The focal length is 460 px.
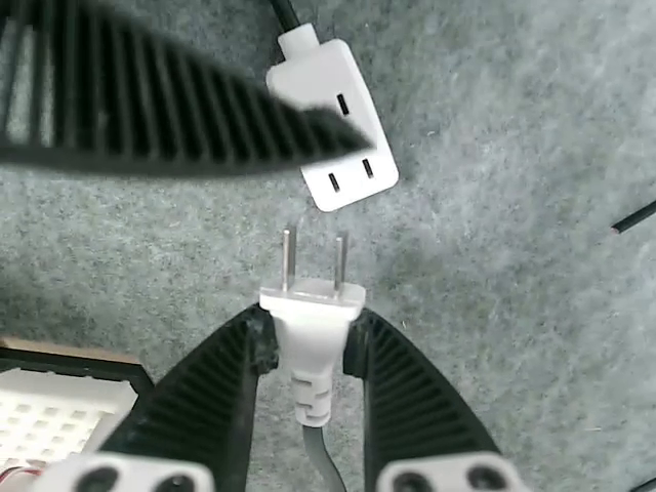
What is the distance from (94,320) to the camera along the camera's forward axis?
190 mm

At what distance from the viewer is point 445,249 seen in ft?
0.591

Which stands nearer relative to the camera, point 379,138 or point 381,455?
point 381,455

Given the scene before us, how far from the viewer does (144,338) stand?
0.194 m

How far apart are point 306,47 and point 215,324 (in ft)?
0.373

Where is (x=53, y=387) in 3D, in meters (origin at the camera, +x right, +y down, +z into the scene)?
(-0.114, 0.057, 0.187)

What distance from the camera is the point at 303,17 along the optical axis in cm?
14.7

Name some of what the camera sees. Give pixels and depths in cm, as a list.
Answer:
- socket [343, 179]: 14.9 cm
- white two-prong plug [312, 339]: 12.3 cm

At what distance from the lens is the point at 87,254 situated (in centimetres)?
17.8

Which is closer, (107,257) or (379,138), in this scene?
(379,138)

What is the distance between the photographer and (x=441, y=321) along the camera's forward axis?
193mm

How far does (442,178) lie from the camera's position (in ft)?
0.554

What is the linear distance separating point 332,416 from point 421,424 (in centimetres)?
13.2

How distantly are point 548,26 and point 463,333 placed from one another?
11.8cm

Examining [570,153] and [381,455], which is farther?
[570,153]

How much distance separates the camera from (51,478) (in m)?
0.070

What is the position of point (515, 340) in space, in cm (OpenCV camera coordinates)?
(7.6, 4.0, 19.8)

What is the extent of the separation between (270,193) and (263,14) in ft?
0.192
